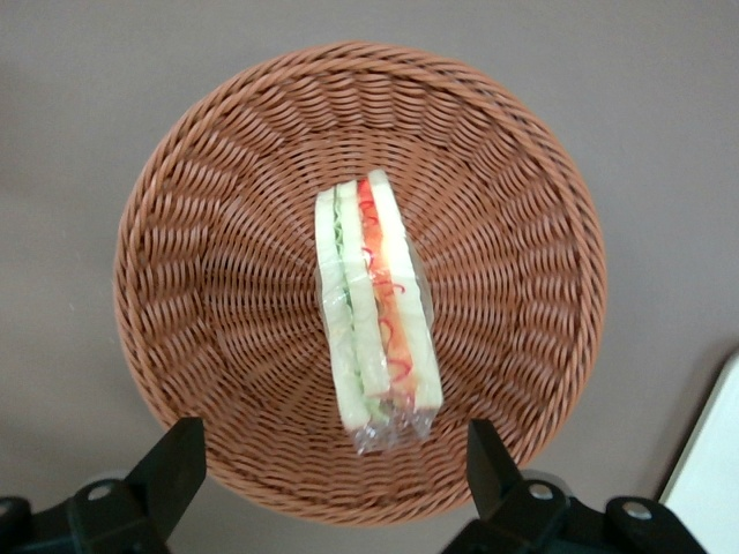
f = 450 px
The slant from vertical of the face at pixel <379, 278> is 50 degrees.
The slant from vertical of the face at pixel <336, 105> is 28 degrees.
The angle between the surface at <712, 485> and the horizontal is 1 degree.
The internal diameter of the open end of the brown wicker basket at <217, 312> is 27.2 centimetres.
